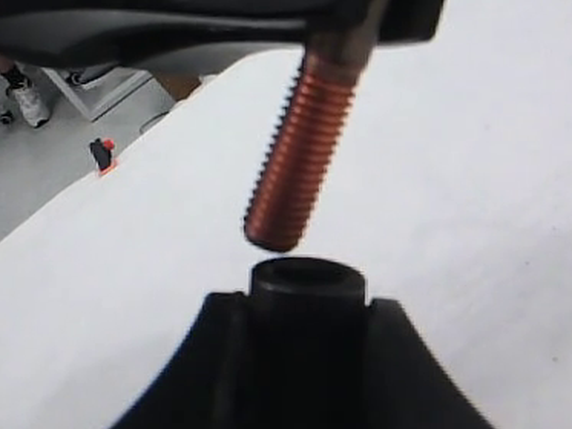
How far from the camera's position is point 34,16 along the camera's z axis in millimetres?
116

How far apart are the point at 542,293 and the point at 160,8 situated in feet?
0.872

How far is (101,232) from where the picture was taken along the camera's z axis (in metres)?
0.600

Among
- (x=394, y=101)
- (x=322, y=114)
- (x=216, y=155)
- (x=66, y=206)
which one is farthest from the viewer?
(x=66, y=206)

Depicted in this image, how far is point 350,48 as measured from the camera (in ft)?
0.343

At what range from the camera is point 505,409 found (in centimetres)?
30.3

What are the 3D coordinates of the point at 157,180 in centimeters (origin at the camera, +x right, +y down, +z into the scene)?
(-10.4, -2.8, 61.2)

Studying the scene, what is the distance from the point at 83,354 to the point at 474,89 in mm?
299

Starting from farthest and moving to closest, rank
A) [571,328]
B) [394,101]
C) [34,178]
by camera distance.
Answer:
1. [34,178]
2. [394,101]
3. [571,328]

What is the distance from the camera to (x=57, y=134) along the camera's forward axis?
346.7 cm

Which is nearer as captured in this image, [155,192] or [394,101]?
[394,101]

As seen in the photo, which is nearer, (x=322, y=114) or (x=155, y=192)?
(x=322, y=114)

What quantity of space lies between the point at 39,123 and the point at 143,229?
3.315 meters

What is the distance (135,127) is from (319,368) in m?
3.007

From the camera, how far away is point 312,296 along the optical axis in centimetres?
10.6

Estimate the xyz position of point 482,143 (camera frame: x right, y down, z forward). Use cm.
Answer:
(11.1, -4.0, 42.4)

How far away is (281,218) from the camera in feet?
0.367

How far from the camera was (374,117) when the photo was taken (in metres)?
0.503

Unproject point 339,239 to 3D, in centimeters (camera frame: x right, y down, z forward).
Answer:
(3.1, 1.4, 43.2)

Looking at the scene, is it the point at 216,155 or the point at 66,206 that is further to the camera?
the point at 66,206

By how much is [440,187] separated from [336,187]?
77 millimetres

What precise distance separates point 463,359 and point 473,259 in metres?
0.056

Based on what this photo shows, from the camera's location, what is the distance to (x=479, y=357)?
32.7 centimetres
